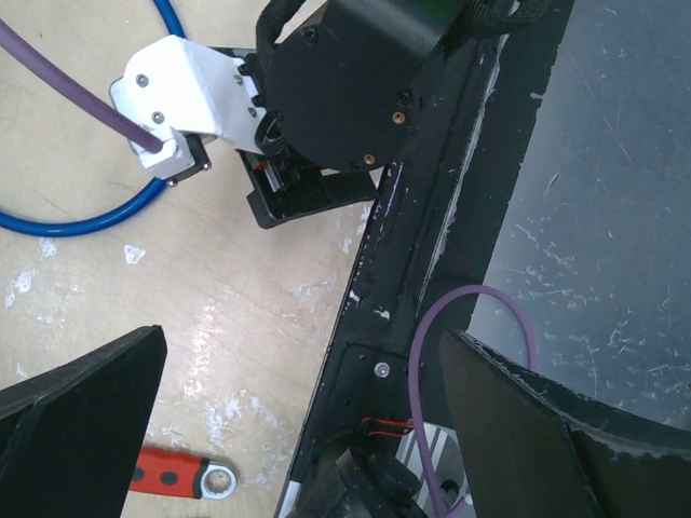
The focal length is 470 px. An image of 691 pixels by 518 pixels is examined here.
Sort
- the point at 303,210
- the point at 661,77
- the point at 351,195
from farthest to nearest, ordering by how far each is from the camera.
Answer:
the point at 661,77 → the point at 351,195 → the point at 303,210

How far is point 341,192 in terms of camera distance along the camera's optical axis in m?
0.298

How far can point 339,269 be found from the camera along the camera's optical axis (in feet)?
1.315

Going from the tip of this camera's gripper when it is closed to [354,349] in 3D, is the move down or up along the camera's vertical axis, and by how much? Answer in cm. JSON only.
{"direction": "down", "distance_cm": 5.1}

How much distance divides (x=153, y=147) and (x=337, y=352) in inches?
9.64

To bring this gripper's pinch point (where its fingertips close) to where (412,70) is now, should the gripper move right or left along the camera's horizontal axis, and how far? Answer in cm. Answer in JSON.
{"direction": "right", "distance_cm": 3.7}

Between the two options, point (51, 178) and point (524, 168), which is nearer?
point (51, 178)

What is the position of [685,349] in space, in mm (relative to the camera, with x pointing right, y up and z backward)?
(314, -84, -438)

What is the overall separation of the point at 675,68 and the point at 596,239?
0.557ft

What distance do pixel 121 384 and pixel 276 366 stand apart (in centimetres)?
29.0

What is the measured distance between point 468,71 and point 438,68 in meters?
0.234

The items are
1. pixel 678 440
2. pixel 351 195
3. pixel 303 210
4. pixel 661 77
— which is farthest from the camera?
pixel 661 77

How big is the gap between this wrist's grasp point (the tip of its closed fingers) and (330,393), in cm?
26.4

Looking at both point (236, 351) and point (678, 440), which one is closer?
point (678, 440)

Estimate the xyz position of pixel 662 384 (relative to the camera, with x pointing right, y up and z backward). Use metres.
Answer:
(0.293, -0.117, -0.437)

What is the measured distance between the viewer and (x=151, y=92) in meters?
0.209

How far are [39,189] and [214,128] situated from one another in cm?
24.4

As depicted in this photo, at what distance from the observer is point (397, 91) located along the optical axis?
0.161 meters

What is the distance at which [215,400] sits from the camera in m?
0.390

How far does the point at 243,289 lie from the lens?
15.37 inches

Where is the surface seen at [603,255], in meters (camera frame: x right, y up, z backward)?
(0.231, 0.003, -0.425)

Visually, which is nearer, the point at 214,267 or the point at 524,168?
the point at 214,267

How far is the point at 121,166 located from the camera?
37.4cm

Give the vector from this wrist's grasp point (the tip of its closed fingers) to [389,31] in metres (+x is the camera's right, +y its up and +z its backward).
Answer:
(0.028, 0.098, -0.001)

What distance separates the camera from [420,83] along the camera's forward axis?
0.548ft

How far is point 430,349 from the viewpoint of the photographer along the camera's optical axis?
0.406 metres

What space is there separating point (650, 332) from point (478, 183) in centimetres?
21.3
